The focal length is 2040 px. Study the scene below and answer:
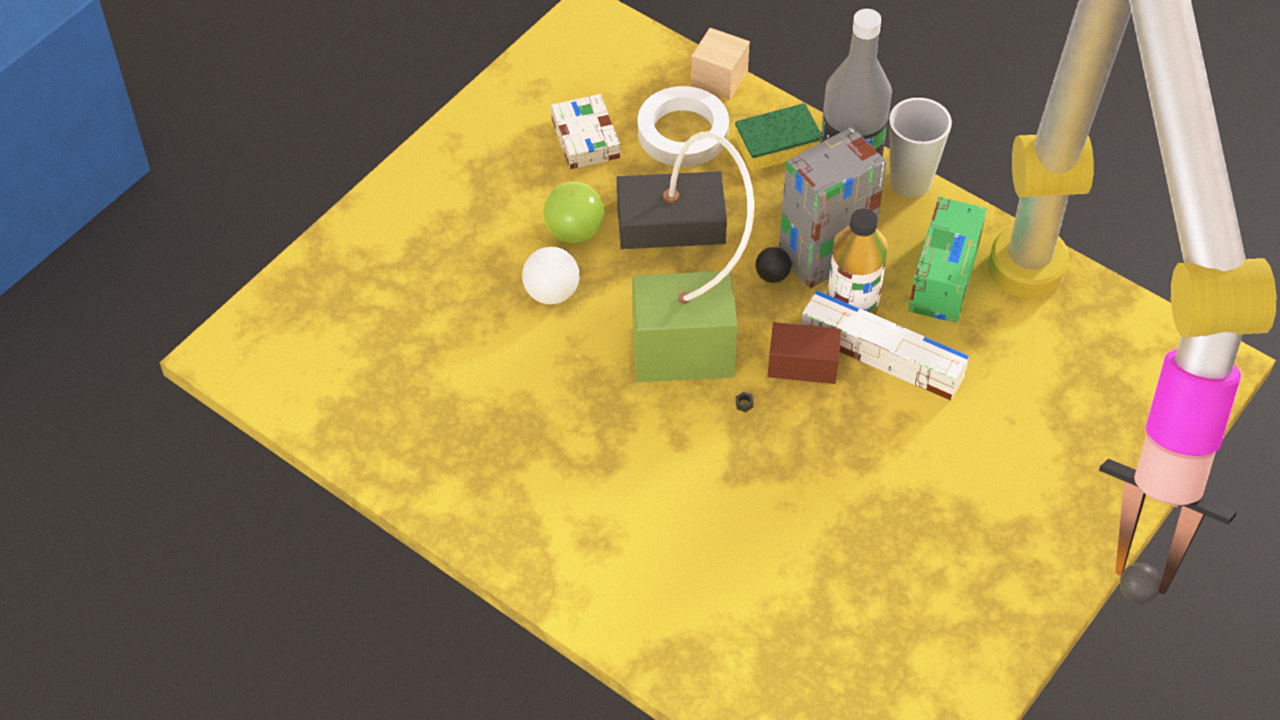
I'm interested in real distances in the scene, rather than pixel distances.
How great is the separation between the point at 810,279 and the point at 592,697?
864mm

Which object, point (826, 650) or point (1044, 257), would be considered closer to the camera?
point (826, 650)

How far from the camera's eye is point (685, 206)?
242.6 centimetres

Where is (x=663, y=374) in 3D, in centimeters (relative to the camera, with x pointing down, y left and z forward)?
(1.7, -2.7, 232.3)

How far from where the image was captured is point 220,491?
3180 mm

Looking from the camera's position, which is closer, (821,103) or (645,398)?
(645,398)

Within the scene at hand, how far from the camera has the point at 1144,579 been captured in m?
2.00

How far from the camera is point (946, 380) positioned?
90.32 inches

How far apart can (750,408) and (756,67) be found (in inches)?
59.64

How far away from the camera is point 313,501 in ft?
10.40

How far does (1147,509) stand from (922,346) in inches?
12.05

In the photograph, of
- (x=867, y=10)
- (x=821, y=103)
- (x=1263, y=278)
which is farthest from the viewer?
(x=821, y=103)

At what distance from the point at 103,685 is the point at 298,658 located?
28.5cm

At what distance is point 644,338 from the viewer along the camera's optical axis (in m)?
2.26

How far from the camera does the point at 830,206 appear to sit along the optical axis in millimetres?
2304

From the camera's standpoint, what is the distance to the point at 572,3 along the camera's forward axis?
2.69m

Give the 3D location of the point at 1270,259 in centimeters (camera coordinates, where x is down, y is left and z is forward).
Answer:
(-17.0, -106.5, 344.4)

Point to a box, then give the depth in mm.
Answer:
(585,131), 2522 mm
